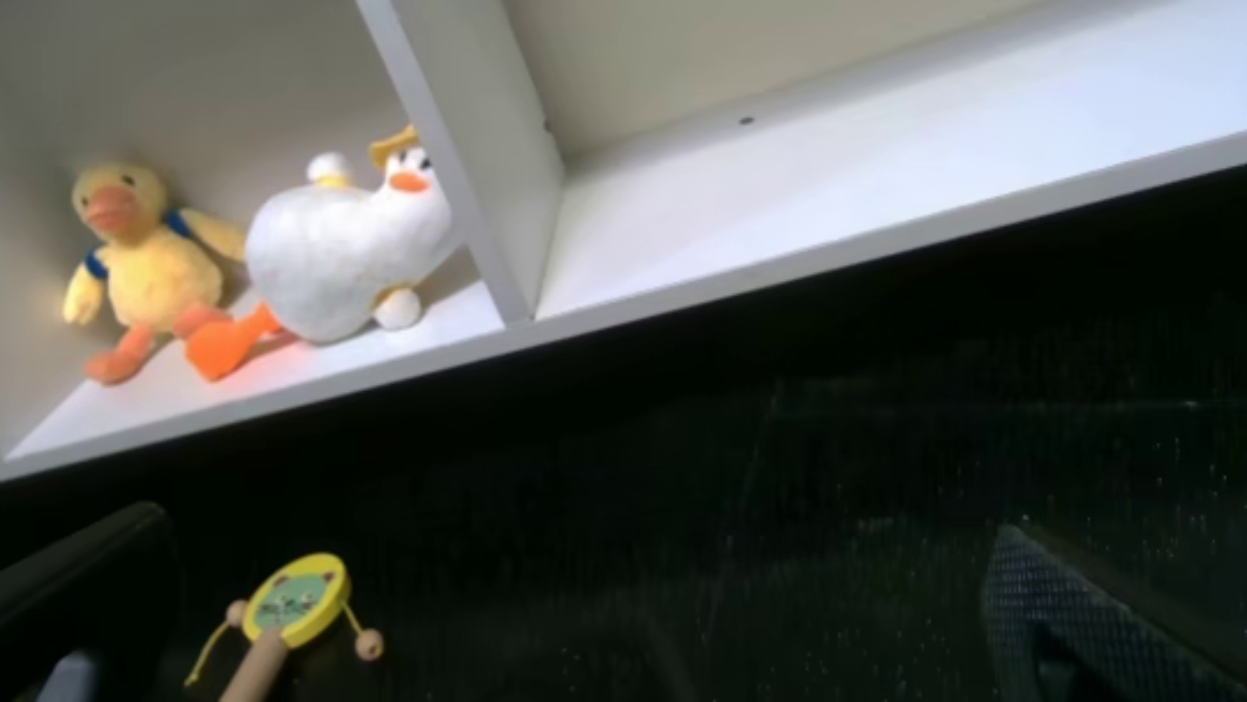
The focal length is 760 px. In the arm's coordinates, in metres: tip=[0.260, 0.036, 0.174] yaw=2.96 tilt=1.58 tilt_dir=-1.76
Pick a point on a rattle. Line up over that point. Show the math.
Rattle: at (294, 608)
Going straight down, the gripper lands: below the image
Offset right in the image ≈ -0.184 m
Offset up in the image ≈ 0.158 m
Image right, in the arm's axes = (cos(yaw), sin(yaw)) = (cos(2.96), sin(2.96)) = (-0.984, 0.181)
Image up, in the arm's axes = (-sin(yaw), cos(yaw)) = (-0.181, -0.984)
Move = offset right × image right + offset up × image up = -0.184 × (-0.984, 0.181) + 0.158 × (-0.181, -0.984) = (0.152, -0.189) m
Target = tip + move = (0.260, 0.036) + (0.152, -0.189) = (0.412, -0.153) m
Length of the move = √(0.152² + (-0.189)²) = 0.243 m
Lined up before the move (within 0.02 m)? 0.243 ≥ 0.02, so no
